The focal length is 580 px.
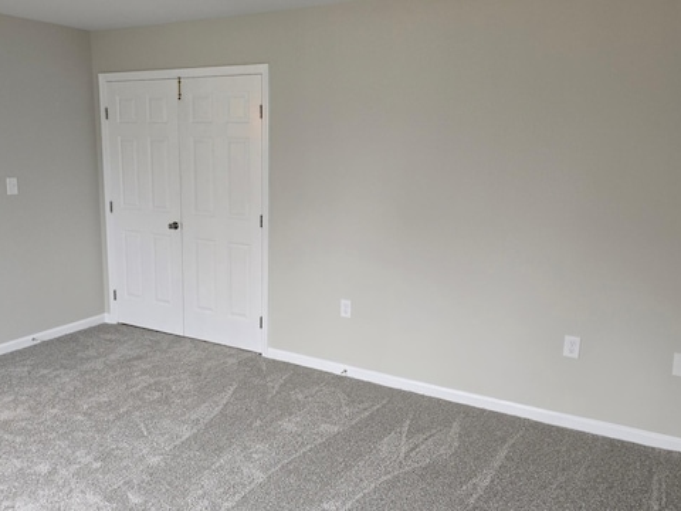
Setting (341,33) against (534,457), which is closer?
(534,457)

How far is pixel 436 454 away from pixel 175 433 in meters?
1.30

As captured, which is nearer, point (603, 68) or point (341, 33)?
point (603, 68)

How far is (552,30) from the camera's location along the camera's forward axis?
2977 millimetres

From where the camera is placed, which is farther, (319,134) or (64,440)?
(319,134)

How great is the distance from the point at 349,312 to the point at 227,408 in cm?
99

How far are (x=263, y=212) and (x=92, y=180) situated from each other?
5.19 ft

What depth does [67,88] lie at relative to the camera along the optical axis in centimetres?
421

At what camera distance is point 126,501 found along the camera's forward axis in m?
2.34

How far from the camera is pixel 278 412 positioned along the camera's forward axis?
127 inches

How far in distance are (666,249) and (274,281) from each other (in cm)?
228

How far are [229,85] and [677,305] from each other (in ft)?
9.54

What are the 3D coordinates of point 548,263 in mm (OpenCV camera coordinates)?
(1093, 41, 3160)

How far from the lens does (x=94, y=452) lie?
2.71 m

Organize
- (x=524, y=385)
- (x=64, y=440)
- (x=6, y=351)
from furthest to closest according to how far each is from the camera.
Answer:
(x=6, y=351), (x=524, y=385), (x=64, y=440)

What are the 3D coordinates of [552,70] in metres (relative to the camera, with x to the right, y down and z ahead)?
(1.06, -0.93, 3.01)

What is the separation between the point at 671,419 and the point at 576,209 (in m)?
1.15

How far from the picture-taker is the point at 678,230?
2874mm

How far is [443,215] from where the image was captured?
337cm

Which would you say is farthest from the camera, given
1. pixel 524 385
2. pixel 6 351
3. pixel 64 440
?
pixel 6 351

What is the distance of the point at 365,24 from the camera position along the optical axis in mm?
3409

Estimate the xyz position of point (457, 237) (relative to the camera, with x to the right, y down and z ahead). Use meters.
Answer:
(0.66, -0.10, 3.35)

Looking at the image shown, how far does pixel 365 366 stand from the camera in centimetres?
376
